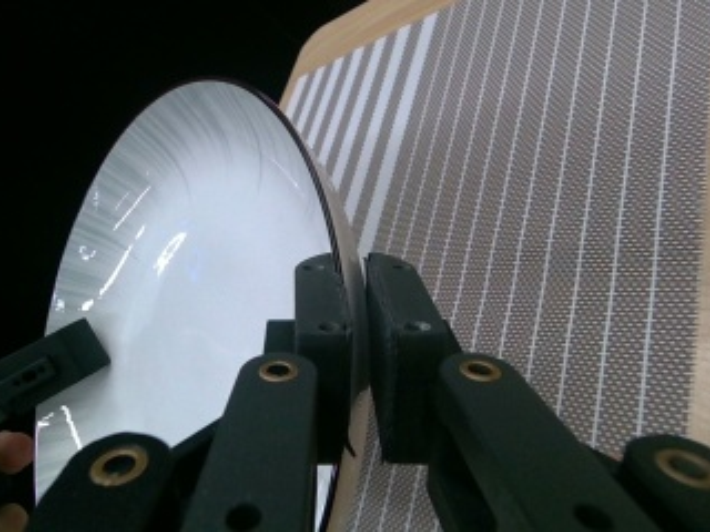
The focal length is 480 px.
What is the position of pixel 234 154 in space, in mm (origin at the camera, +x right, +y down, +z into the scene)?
(-40, -37, 154)

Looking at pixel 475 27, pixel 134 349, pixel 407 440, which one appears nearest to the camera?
pixel 407 440

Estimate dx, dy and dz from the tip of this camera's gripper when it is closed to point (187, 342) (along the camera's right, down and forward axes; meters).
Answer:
(-0.060, 0.021, 0.058)

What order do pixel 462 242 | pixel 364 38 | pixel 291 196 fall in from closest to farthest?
pixel 291 196
pixel 462 242
pixel 364 38

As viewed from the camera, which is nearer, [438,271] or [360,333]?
[360,333]

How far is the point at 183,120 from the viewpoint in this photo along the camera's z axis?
0.162 meters

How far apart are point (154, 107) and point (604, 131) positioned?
186 mm

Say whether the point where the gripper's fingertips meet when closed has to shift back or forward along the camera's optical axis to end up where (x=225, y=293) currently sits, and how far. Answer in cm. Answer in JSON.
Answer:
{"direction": "forward", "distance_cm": 4.9}

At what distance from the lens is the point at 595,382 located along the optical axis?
179mm

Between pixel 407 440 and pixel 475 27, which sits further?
pixel 475 27

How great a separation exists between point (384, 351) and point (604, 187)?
0.167 metres

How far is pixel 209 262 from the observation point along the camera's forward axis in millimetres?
169

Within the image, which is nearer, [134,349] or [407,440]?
[407,440]

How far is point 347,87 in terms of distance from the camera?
375 millimetres

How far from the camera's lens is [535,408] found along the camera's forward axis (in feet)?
0.207

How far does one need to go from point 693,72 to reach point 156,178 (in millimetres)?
217

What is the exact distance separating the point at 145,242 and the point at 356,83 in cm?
23.7

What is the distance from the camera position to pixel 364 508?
21.5cm

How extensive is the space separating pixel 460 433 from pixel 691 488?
0.024 metres

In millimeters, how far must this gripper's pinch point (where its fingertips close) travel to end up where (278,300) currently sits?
30

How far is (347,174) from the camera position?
328 mm

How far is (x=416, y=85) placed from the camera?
31.9 centimetres

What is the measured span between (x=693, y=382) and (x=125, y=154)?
0.212 meters

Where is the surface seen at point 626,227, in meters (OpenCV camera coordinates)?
(0.104, -0.015, 0.195)

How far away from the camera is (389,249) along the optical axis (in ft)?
0.897

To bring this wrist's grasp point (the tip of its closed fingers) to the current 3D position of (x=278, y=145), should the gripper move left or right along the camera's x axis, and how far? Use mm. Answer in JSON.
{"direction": "left", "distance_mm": 19}

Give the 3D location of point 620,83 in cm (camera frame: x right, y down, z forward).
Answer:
(11.6, -8.1, 22.3)
